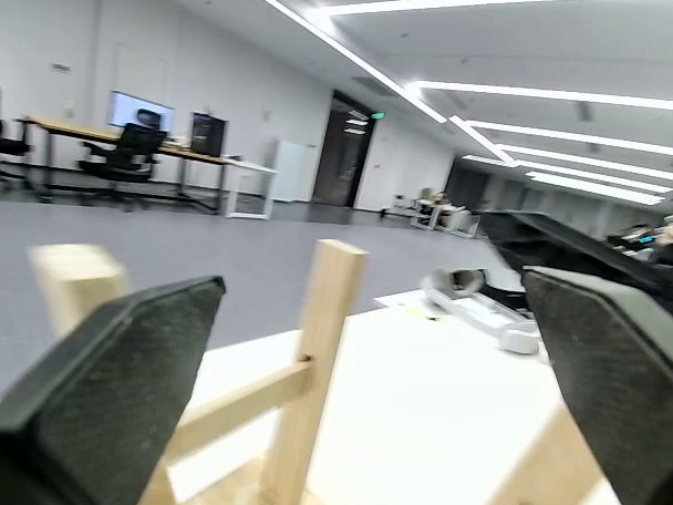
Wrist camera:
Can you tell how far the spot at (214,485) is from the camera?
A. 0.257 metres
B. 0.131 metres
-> A
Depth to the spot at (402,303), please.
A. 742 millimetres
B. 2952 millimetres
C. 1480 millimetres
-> A
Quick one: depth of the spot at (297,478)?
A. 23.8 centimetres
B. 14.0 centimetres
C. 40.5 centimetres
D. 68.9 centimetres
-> A
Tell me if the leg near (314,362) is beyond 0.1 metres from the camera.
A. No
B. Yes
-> B
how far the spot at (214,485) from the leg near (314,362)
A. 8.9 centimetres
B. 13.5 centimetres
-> B
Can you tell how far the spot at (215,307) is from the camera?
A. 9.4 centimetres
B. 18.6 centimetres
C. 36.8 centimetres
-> A
